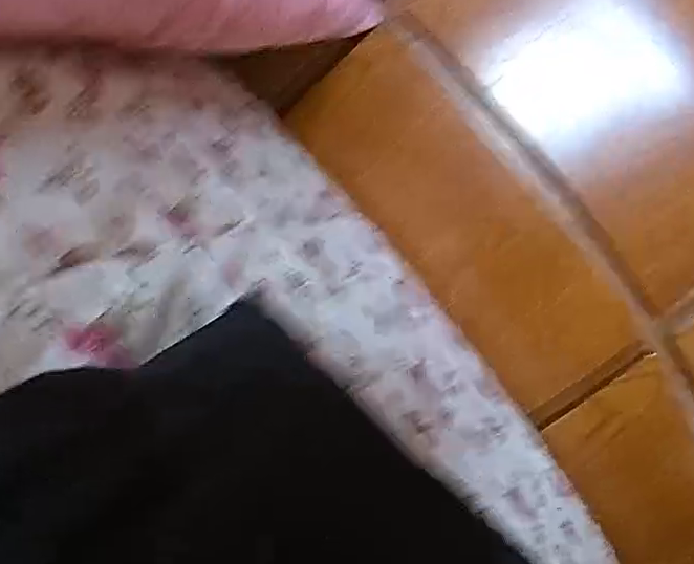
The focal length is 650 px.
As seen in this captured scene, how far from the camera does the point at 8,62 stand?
25.9 cm

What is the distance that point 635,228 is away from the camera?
0.538 meters

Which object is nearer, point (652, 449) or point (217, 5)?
point (217, 5)

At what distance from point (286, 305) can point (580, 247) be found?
0.344m

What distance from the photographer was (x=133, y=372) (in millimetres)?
178

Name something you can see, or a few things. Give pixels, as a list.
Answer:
- pants (174,493)

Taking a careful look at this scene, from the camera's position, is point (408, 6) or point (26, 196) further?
point (408, 6)

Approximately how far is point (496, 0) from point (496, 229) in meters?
0.214

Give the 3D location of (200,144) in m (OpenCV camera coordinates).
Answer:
(-0.084, -0.085, 0.374)

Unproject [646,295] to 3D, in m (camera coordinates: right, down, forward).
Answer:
(0.271, 0.000, 0.541)

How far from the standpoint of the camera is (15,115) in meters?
0.234

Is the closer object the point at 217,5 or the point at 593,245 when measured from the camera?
the point at 217,5

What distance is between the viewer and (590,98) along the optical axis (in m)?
0.535

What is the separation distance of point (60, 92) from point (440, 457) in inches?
10.59

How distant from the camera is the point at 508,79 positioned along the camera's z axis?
55.3 centimetres

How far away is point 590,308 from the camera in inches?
21.94

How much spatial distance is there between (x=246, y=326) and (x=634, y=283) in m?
0.428

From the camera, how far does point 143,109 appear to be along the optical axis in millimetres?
346
